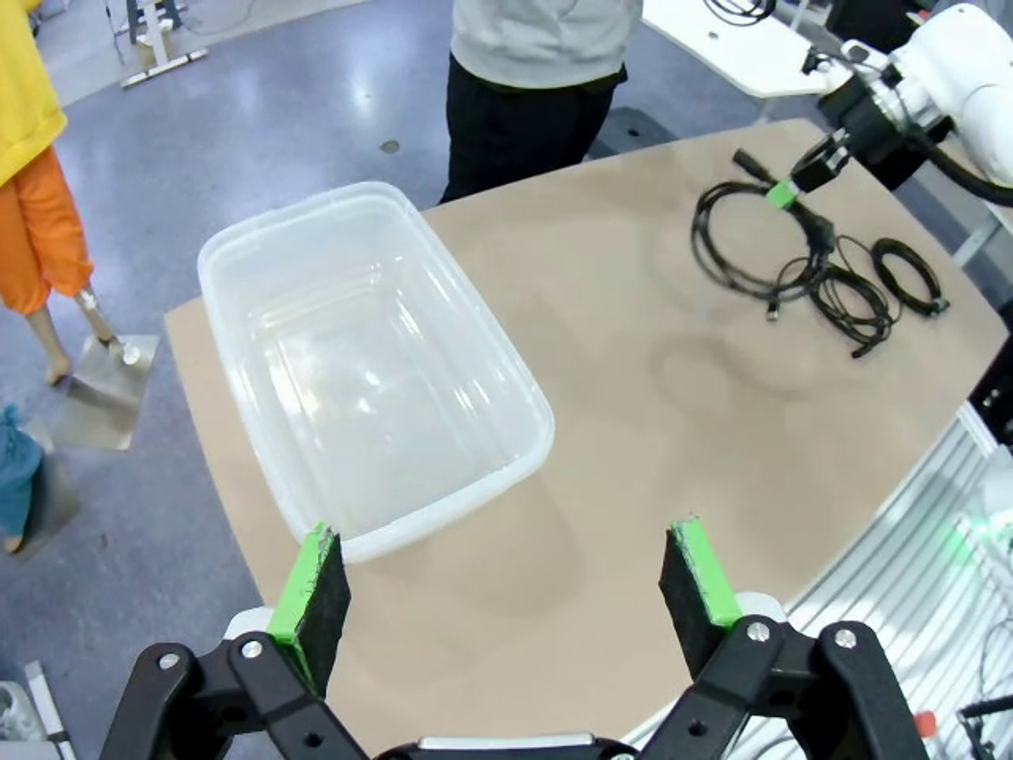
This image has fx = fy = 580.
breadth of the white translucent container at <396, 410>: 8.3 inches.
